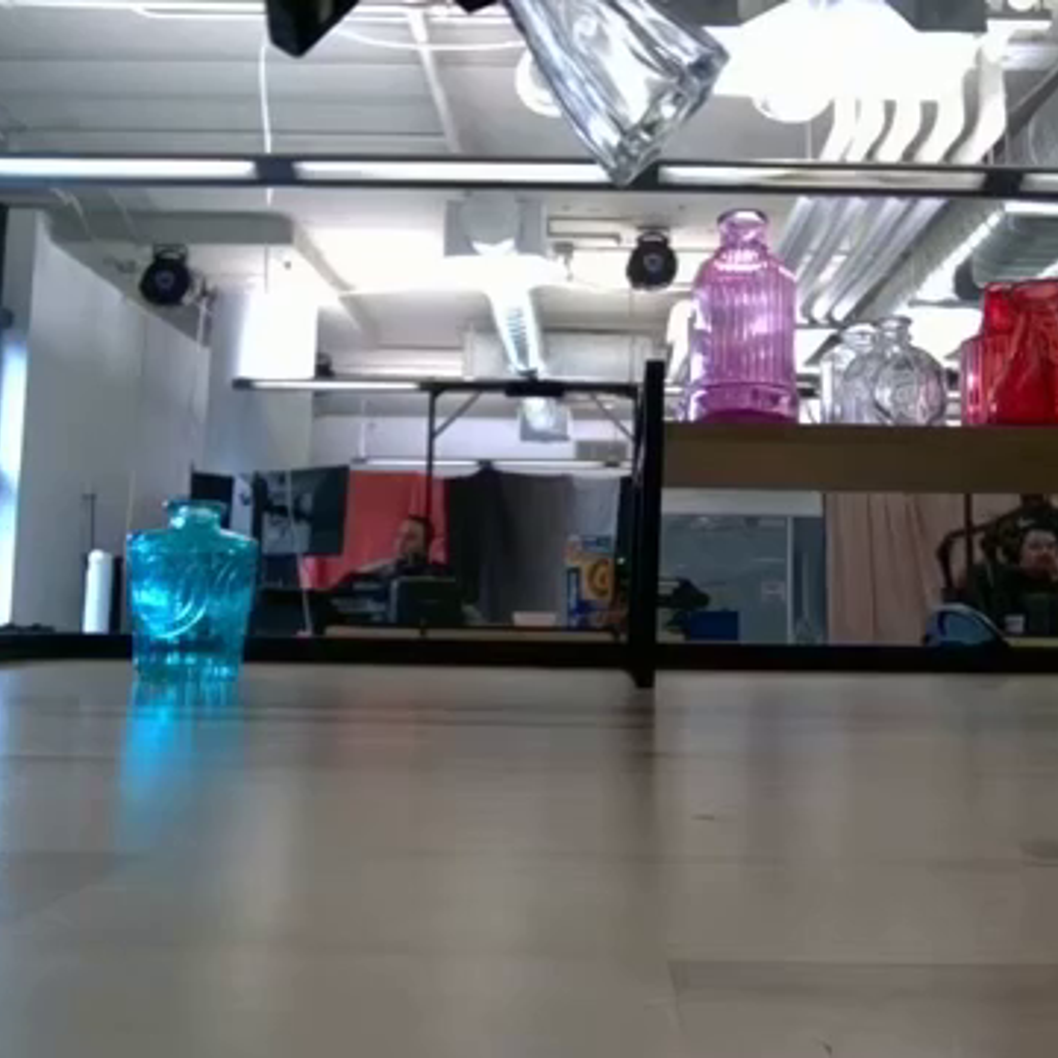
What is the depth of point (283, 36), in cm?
45.2
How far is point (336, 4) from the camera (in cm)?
46.9
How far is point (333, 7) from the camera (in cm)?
46.8
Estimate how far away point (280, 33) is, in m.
0.45
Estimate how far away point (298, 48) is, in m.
0.45
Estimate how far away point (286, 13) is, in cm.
43.7
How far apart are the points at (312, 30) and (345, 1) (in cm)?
2.5
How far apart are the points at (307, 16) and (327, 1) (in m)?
0.01
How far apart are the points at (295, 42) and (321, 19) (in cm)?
2.4
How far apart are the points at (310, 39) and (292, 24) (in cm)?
2.1
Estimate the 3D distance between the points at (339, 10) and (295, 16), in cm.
3.9
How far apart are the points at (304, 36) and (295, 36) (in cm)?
0.6
